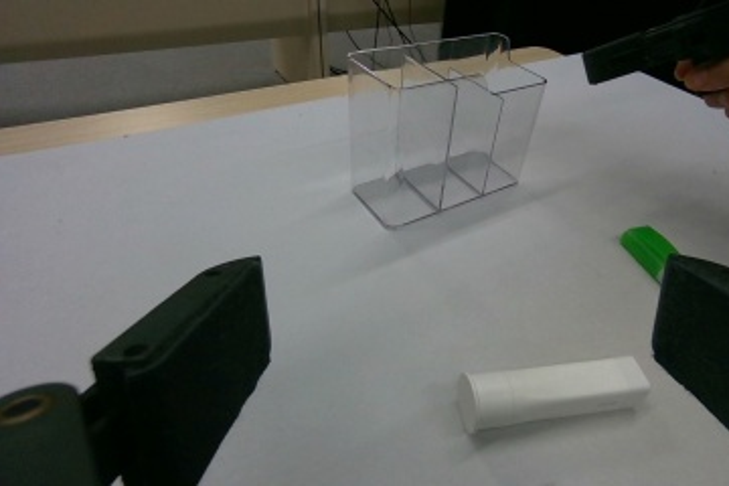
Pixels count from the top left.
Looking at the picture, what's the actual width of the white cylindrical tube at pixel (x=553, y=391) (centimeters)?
2.4 cm.
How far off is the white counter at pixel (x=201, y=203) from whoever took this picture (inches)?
12.2 in.
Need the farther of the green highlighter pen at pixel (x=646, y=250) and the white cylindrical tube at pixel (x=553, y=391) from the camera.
The green highlighter pen.
